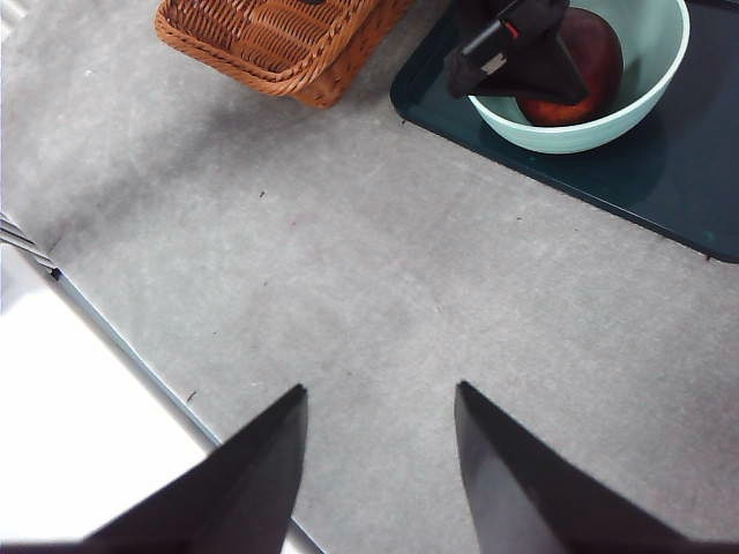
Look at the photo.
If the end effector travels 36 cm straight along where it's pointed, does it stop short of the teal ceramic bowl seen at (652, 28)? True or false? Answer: False.
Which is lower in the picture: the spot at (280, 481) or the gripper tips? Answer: The spot at (280, 481).
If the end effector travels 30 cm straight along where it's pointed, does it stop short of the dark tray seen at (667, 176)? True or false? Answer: False.
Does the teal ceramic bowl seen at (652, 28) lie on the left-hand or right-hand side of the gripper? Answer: right
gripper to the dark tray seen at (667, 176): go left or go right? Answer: right
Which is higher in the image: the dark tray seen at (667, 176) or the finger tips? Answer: The dark tray seen at (667, 176).
